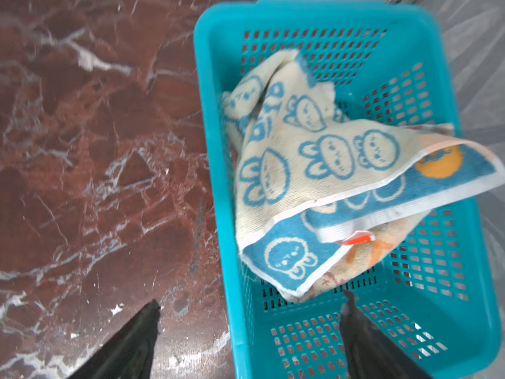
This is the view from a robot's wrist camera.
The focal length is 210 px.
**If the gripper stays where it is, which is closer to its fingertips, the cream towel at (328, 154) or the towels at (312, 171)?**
towels

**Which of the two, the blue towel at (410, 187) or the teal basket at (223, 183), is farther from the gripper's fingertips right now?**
blue towel

